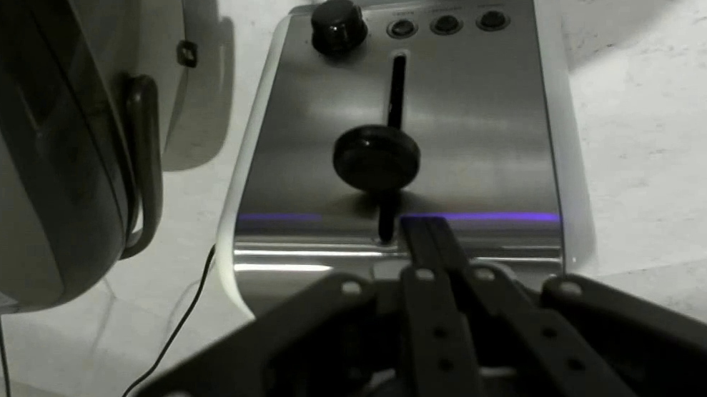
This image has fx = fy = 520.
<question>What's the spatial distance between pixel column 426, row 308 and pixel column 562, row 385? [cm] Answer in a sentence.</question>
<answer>It comes to 3.0 cm.</answer>
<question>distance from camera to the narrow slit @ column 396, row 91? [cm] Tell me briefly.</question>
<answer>Roughly 25.2 cm from the viewpoint.</answer>
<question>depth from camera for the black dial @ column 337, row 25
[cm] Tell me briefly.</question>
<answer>About 25.7 cm from the camera.</answer>
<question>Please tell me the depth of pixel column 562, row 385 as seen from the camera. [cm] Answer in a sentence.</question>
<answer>It's about 8.5 cm away.</answer>
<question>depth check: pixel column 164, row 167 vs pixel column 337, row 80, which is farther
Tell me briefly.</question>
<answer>Farther: pixel column 164, row 167</answer>
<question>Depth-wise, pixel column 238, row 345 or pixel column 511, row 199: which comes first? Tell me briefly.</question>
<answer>Pixel column 238, row 345, I think.</answer>
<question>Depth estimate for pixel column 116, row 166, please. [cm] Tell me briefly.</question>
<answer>23.0 cm from the camera.</answer>
